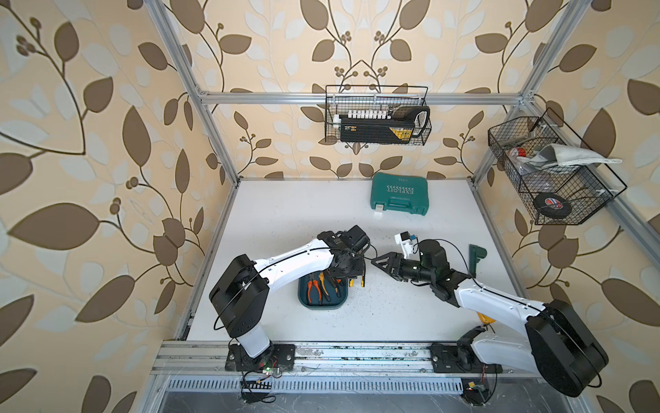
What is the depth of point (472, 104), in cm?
98.1
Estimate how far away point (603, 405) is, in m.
0.667
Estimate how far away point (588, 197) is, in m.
0.668
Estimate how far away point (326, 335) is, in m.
0.801
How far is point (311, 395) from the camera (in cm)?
69.7
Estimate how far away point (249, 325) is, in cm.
47.0
